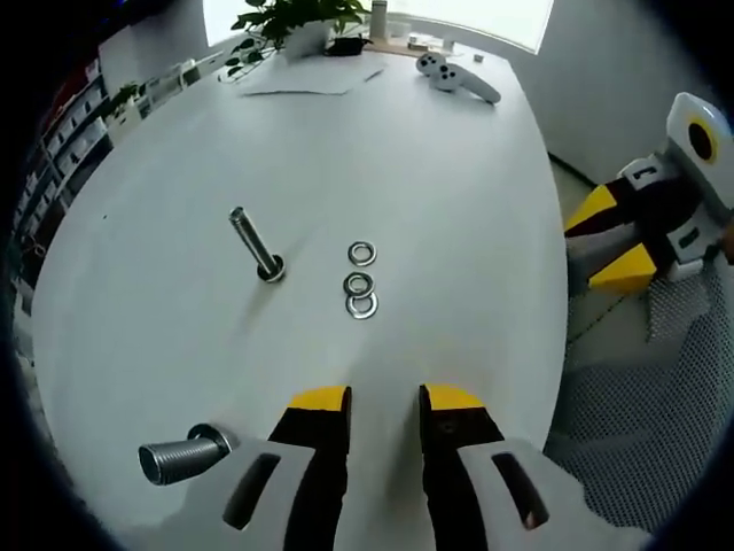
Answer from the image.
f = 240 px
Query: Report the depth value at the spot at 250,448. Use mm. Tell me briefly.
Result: Maybe 49 mm.
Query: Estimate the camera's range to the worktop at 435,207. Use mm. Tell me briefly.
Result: 186 mm from the camera.
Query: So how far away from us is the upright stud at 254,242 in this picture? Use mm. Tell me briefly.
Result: Close to 119 mm.
